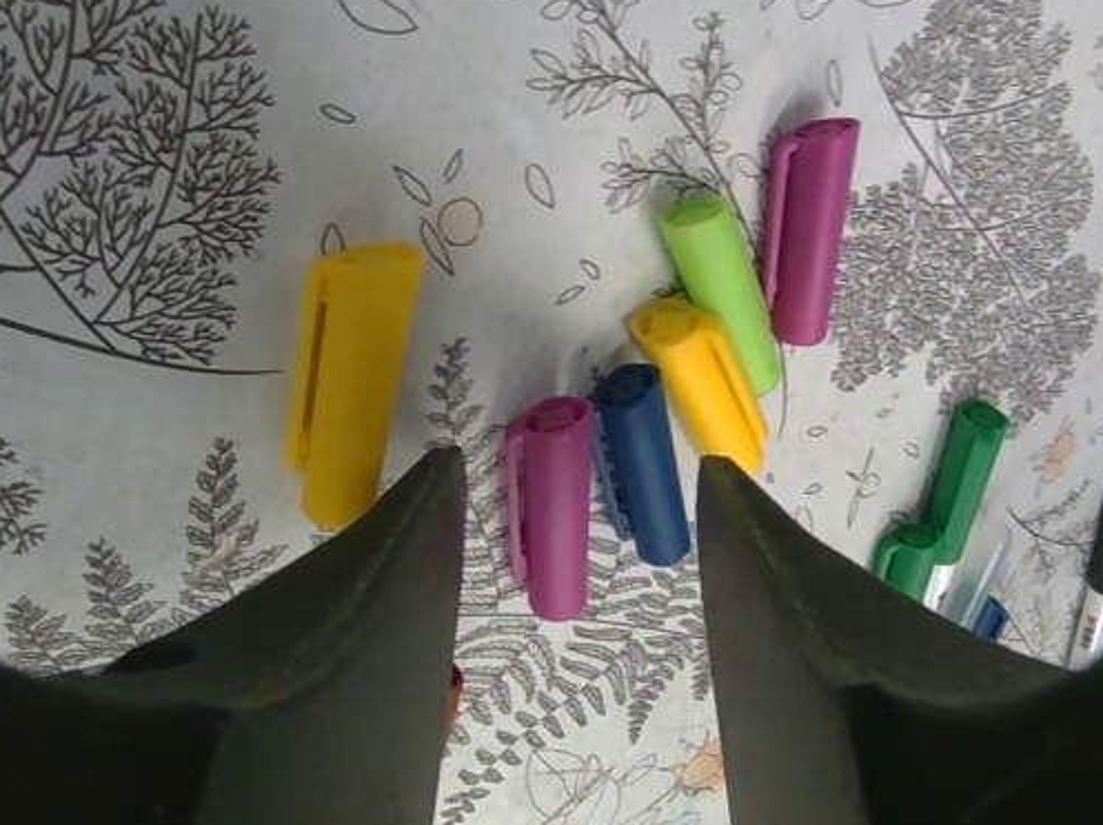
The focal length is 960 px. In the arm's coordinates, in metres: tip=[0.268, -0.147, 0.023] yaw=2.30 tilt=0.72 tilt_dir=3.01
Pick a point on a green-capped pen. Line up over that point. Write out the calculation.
Green-capped pen: at (704, 242)
Spot straight below the gripper: (563, 454)
Offset right in the image ≈ 0.027 m
Offset up in the image ≈ 0.031 m
Image right, in the arm's axes = (cos(yaw), sin(yaw)) = (cos(2.30), sin(2.30)) = (-0.666, 0.746)
Image up, in the arm's axes = (-sin(yaw), cos(yaw)) = (-0.746, -0.666)
Move = offset right · image right + offset up · image up = 0.027 · (-0.666, 0.746) + 0.031 · (-0.746, -0.666) = (-0.041, -0.001) m
New position = tip + move = (0.268, -0.147) + (-0.041, -0.001) = (0.227, -0.148) m
Distance to move = √((-0.041)² + (-0.001)²) = 0.041 m
Already lined up (within 0.02 m)? 0.041 ≥ 0.02, so no
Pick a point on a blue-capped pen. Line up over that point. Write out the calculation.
Blue-capped pen: at (640, 477)
Spot straight below the gripper: (563, 454)
Offset right in the image ≈ 0.015 m
Offset up in the image ≈ -0.010 m
Image right, in the arm's axes = (cos(yaw), sin(yaw)) = (cos(2.30), sin(2.30)) = (-0.666, 0.746)
Image up, in the arm's axes = (-sin(yaw), cos(yaw)) = (-0.746, -0.666)
Move = offset right · image right + offset up · image up = 0.015 · (-0.666, 0.746) + (-0.010) · (-0.746, -0.666) = (-0.003, 0.018) m
New position = tip + move = (0.268, -0.147) + (-0.003, 0.018) = (0.265, -0.129) m
Distance to move = √((-0.003)² + 0.018²) = 0.018 m
Already lined up (within 0.02 m)? 0.018 < 0.02, so yes
